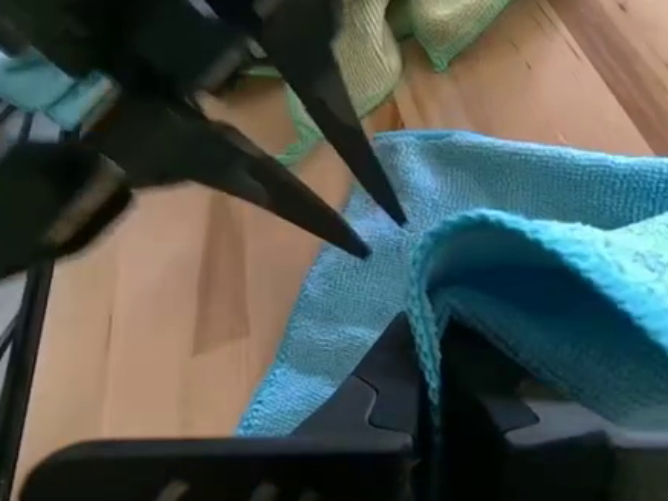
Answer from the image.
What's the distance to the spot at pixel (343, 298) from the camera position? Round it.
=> 0.20 meters.
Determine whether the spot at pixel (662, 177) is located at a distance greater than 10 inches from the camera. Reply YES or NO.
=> NO.
